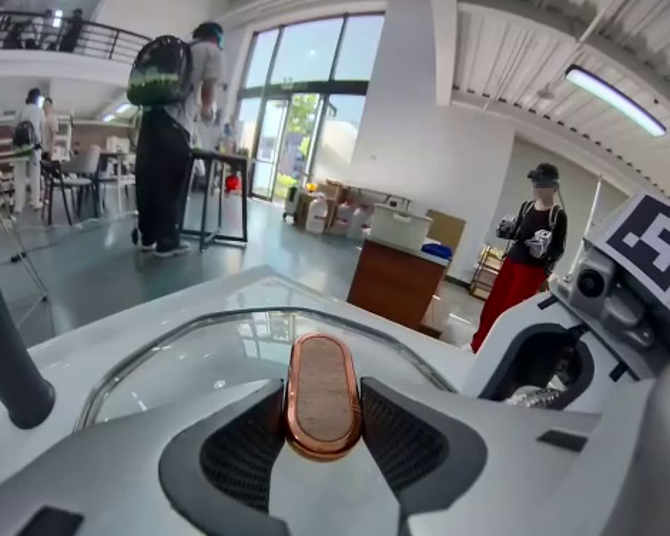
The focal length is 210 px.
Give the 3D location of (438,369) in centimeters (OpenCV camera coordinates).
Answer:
(11.9, 11.6, 22.1)

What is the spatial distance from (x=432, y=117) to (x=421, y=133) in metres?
0.310

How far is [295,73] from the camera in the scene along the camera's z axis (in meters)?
3.550

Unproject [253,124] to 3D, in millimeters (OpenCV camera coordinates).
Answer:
(-1809, -3253, 4129)

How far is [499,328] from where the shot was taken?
0.397ft

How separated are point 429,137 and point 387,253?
2928mm

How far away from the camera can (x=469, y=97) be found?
2428 mm

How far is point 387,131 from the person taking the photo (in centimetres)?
303.9

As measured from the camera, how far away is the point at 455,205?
2891mm

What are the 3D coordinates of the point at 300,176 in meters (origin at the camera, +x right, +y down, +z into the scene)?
(-0.688, -1.855, 4.087)

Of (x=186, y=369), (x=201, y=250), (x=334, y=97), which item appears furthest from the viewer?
(x=334, y=97)

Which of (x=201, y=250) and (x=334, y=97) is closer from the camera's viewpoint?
(x=201, y=250)

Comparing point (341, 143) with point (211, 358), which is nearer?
point (211, 358)

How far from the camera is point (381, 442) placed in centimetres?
7.6

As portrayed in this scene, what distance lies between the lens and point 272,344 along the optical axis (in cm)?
20.9

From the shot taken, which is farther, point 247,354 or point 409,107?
point 409,107

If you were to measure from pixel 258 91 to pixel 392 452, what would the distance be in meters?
5.835

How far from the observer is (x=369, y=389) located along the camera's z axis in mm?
86

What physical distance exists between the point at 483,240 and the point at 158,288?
3.688 metres

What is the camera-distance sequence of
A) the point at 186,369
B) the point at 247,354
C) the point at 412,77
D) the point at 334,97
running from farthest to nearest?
the point at 334,97
the point at 412,77
the point at 247,354
the point at 186,369

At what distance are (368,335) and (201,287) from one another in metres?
0.221

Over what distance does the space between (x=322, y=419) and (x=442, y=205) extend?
11.262 feet

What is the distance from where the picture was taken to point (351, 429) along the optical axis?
8.1 centimetres
